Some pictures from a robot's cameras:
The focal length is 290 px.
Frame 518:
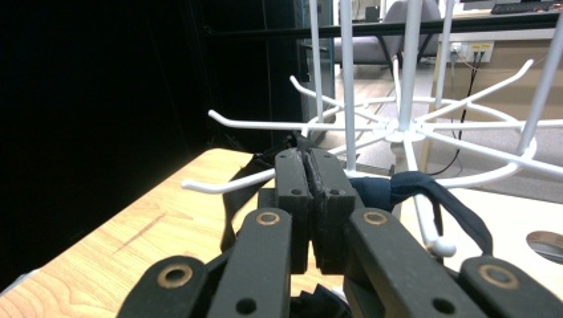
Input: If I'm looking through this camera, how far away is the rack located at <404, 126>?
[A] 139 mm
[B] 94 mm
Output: [A] 139 mm
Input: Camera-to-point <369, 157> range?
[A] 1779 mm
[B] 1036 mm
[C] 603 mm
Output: [A] 1779 mm
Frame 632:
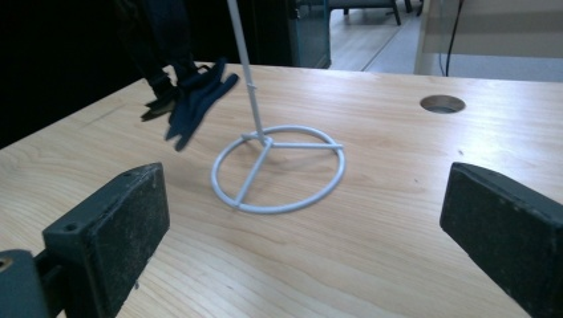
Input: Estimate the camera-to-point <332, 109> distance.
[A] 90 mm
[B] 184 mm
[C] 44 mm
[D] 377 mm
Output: [D] 377 mm
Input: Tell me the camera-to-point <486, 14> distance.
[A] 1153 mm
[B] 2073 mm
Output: [A] 1153 mm
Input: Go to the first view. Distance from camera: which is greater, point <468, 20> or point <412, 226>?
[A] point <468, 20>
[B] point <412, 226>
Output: [A] point <468, 20>
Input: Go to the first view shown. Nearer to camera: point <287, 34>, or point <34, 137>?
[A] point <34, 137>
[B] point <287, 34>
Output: [A] point <34, 137>
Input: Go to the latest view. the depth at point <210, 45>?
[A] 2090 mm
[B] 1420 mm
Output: [B] 1420 mm
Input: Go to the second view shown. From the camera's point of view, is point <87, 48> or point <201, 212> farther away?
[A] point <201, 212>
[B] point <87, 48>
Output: [B] point <87, 48>
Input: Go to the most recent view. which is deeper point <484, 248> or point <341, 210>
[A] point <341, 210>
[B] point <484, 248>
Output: [A] point <341, 210>
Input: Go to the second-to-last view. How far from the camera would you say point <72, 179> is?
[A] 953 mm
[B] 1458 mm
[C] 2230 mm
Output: [A] 953 mm
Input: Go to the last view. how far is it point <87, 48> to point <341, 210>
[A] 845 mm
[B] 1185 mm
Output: [B] 1185 mm
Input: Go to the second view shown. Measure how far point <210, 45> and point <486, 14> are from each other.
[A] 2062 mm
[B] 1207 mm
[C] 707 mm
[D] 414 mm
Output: [B] 1207 mm
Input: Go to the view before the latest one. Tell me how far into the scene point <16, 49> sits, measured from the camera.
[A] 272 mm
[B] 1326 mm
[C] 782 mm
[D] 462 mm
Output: [C] 782 mm
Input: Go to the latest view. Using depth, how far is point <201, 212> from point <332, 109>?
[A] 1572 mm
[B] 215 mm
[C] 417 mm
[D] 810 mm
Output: [B] 215 mm
